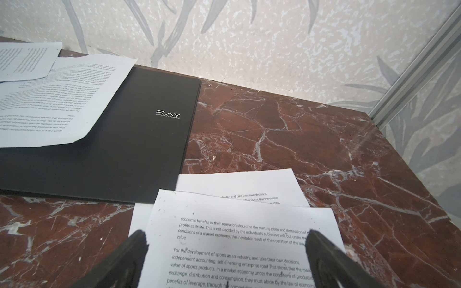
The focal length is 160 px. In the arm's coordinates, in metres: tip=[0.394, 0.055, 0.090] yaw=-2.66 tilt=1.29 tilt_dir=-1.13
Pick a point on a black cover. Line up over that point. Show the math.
Black cover: pixel (125, 161)
Spot straight below the gripper: (211, 272)
Offset right in the picture ≈ -0.119 m
Offset up in the picture ≈ 0.109 m
Picture right, in the arm's axes = (cos(yaw), sin(yaw)) = (cos(-2.66), sin(-2.66)) = (-0.886, -0.463)
Picture up, in the arm's axes = (-sin(yaw), cos(yaw)) = (0.463, -0.886)
Move = offset right × picture right + offset up × picture up = -0.119 × (-0.886, -0.463) + 0.109 × (0.463, -0.886) = (0.156, -0.041) m
New position = tip + move = (0.394, 0.055) + (0.156, -0.041) = (0.550, 0.014) m
Distance to move = √(0.156² + (-0.041)²) = 0.161 m
Lined up to begin with (within 0.02 m)? 0.161 ≥ 0.02, so no
